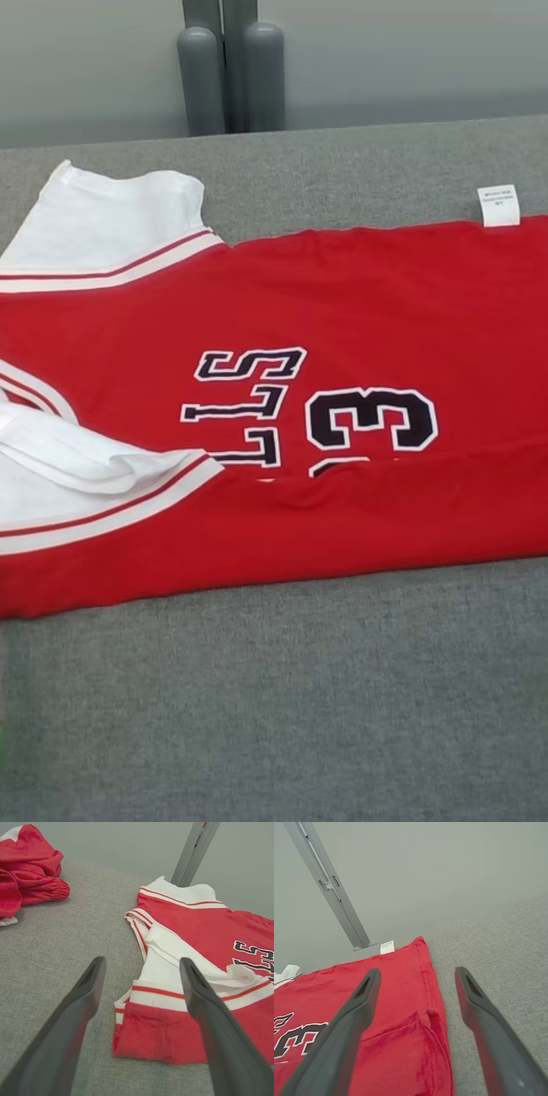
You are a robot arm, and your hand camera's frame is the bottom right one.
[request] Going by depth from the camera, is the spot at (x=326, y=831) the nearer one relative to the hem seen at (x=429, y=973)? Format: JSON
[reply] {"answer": false}
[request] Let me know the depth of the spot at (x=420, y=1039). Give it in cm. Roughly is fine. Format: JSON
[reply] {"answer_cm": 18}
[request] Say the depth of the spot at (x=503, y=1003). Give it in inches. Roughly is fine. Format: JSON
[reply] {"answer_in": 8}
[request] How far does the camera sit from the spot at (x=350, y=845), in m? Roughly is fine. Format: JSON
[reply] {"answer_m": 0.56}
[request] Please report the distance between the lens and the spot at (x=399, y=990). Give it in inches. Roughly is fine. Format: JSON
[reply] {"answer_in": 10}
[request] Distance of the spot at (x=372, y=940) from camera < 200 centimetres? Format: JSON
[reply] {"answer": true}
